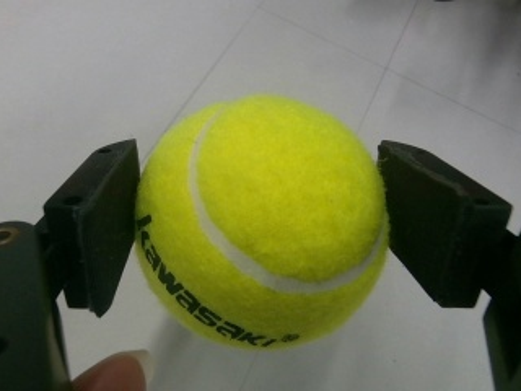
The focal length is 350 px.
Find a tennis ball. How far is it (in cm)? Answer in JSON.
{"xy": [261, 219], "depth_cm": 7.7}
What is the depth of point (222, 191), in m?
0.080
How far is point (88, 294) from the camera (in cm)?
7.9
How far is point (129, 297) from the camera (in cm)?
15.5
